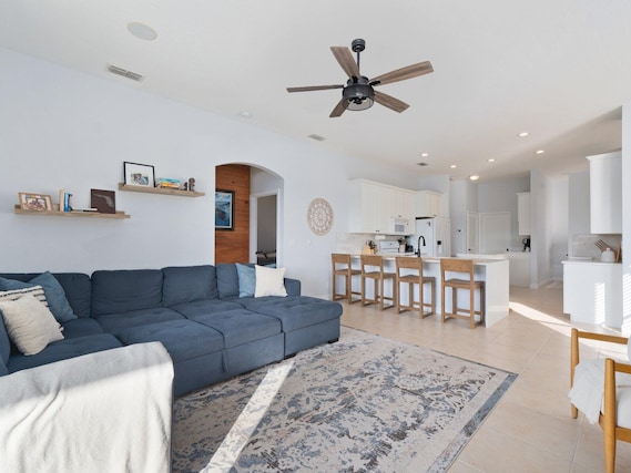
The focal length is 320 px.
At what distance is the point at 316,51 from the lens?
285 centimetres

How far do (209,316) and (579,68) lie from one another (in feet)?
14.3

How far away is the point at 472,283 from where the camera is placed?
13.7 ft

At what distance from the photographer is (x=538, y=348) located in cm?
350

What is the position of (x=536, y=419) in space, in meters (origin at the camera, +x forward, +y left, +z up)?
(2.13, -1.47, -1.22)

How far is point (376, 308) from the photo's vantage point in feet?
17.7

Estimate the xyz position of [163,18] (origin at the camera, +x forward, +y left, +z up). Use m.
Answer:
(2.45, 1.19, 1.71)

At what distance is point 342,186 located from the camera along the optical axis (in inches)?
246

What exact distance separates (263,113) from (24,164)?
104 inches

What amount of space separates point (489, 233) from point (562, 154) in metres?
3.30

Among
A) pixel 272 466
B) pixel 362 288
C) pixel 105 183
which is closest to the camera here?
pixel 272 466

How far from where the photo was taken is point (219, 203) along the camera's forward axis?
6.26 meters

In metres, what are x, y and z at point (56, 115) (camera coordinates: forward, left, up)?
(3.13, 2.61, 1.21)

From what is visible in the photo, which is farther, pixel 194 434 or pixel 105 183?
pixel 105 183

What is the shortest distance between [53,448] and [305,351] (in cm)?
249

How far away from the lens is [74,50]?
9.48 feet

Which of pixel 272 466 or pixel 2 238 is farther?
pixel 2 238

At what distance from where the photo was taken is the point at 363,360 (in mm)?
3084

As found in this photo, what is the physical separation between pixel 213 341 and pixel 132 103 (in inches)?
115

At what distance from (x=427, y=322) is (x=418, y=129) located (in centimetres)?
290

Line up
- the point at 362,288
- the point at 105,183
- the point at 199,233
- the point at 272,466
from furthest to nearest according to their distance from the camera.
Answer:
the point at 362,288 → the point at 199,233 → the point at 105,183 → the point at 272,466

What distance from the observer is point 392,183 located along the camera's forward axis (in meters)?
7.48

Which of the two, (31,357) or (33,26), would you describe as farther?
(33,26)
